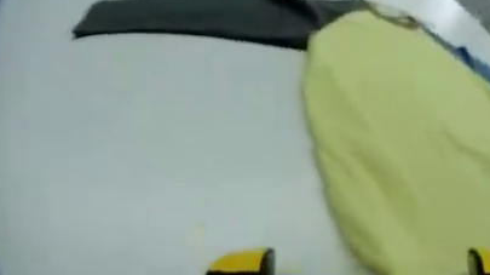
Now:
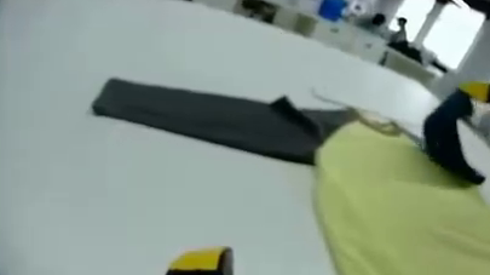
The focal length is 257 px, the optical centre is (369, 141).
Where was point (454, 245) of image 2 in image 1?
[469, 152]
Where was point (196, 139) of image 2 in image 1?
[174, 35]
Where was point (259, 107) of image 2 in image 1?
out of view
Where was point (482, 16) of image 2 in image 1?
out of view
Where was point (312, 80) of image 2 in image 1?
out of view
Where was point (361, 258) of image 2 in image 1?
[350, 155]
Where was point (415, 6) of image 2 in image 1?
out of view
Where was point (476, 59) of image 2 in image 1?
out of view
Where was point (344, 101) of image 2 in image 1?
out of view
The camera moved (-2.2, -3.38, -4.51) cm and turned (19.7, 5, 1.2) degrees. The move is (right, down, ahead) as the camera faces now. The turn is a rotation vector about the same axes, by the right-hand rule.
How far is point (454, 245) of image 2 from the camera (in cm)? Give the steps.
In image 1: (469, 152)
Lens distortion: too large to triangulate
Estimated depth ≈ 30.9 cm
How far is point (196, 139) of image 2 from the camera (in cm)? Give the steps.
In image 1: (174, 35)
Lens distortion: too large to triangulate
Estimated depth ≈ 23.8 cm
